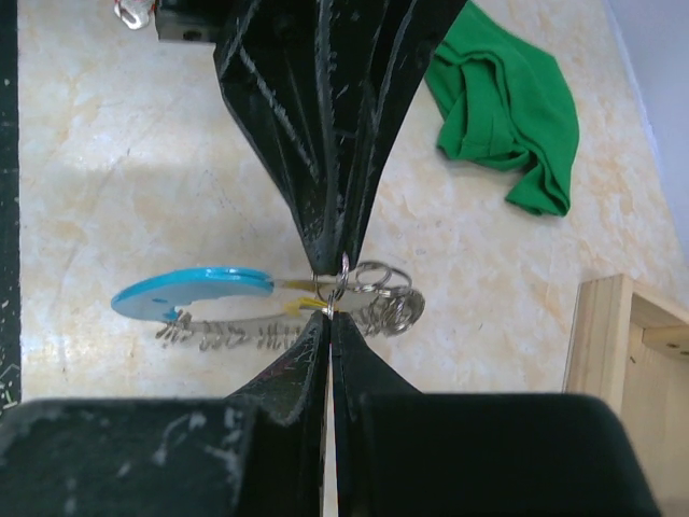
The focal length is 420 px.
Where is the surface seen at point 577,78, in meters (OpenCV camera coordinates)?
(0.305, -0.240, 0.546)

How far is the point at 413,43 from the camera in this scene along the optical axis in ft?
0.374

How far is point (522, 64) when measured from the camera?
0.414 meters

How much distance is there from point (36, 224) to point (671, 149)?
70.9 centimetres

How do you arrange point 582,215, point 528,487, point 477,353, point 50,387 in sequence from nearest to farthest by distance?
point 528,487
point 50,387
point 477,353
point 582,215

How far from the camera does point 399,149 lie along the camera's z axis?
1.358 ft

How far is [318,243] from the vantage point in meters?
0.146

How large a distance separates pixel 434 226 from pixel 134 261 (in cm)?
26.2

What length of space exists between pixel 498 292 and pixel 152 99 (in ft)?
1.168

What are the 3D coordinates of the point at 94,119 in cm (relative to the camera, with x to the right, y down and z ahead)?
(-19.2, -11.0, 32.0)

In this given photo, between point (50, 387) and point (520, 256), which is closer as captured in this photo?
point (50, 387)

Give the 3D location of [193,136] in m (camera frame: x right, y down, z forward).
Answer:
(-0.124, -0.103, 0.344)

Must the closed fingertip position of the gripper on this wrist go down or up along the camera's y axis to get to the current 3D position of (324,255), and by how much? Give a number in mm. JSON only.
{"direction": "up", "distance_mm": 22}

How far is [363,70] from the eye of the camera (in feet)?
0.363

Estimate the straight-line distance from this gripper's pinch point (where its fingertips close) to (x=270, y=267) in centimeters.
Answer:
20.0

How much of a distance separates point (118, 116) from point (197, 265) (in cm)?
13.3

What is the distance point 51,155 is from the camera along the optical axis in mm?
303

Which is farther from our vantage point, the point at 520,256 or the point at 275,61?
the point at 520,256

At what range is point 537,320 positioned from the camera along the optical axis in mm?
424

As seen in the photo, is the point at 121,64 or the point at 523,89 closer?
the point at 121,64

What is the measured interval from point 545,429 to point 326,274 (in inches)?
4.71

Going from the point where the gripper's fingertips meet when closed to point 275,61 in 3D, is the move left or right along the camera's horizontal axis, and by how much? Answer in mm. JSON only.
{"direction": "left", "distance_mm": 18}

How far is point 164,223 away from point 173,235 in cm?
1.2

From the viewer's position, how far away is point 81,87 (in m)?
0.323

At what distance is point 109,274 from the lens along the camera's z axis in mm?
298

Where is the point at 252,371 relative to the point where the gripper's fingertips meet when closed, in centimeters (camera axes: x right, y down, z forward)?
(-6.5, 6.1, 16.7)

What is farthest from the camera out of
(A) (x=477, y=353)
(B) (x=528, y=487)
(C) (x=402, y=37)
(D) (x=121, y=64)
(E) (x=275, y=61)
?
(A) (x=477, y=353)
